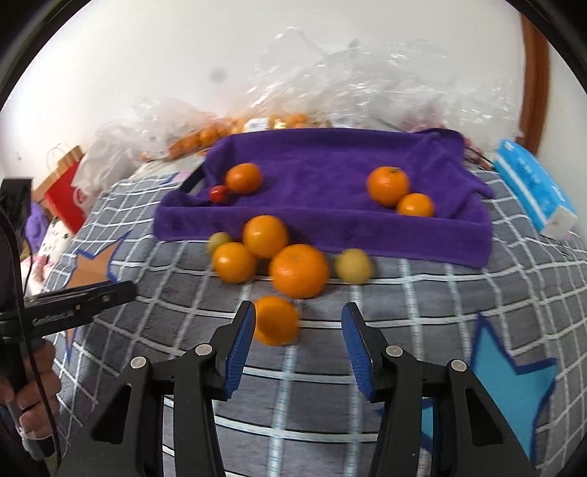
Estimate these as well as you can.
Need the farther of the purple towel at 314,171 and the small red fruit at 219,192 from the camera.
The purple towel is further away.
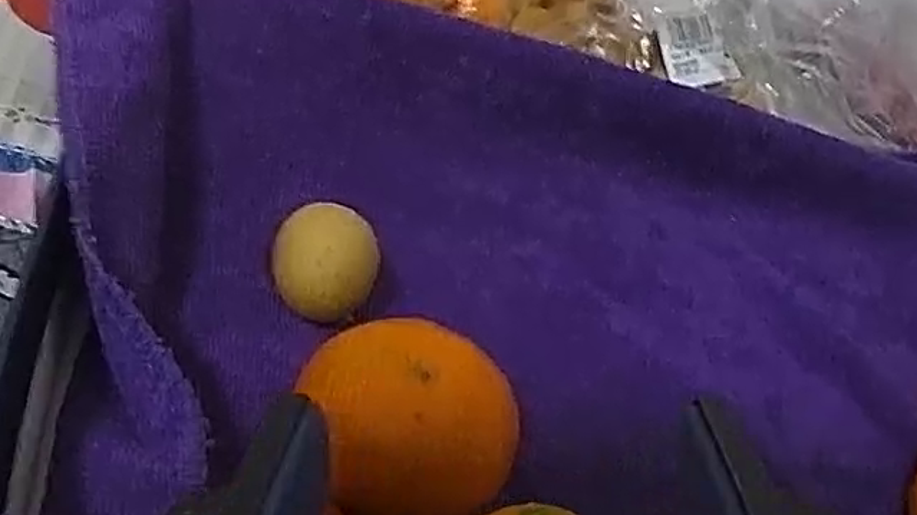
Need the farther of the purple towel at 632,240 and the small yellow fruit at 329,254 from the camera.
The purple towel is further away.
